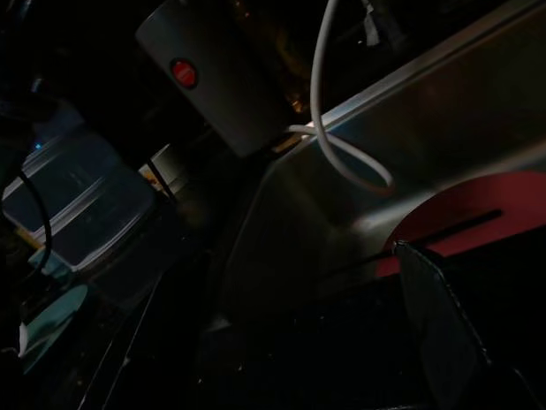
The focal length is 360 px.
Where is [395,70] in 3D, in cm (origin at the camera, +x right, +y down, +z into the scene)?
(15.6, -17.1, 44.9)

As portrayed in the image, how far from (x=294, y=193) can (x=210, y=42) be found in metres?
0.246

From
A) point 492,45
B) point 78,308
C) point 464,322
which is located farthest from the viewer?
point 78,308

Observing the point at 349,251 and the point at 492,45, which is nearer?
the point at 492,45

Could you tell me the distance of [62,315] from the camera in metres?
0.551

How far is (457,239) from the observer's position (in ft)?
1.337

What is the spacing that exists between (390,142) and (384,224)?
0.408 feet

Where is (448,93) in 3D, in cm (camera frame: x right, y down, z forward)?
(21.4, -13.6, 43.1)

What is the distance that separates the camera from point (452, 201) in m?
0.425

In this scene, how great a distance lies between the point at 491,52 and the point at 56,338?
2.105 feet

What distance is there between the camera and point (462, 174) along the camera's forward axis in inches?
18.99

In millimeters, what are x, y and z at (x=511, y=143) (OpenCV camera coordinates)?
(304, -78, 449)

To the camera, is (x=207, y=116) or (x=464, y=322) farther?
(x=207, y=116)

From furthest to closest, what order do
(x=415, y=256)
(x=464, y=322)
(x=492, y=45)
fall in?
(x=492, y=45)
(x=415, y=256)
(x=464, y=322)

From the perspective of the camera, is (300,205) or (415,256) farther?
(300,205)

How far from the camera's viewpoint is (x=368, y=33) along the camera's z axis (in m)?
0.522

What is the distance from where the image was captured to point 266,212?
0.488 metres

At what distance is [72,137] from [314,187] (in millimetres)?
441

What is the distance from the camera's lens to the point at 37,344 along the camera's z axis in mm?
521

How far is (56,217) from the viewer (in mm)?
605

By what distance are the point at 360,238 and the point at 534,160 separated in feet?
0.795

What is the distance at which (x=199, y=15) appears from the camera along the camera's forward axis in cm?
48.9

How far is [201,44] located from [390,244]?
37.2 centimetres
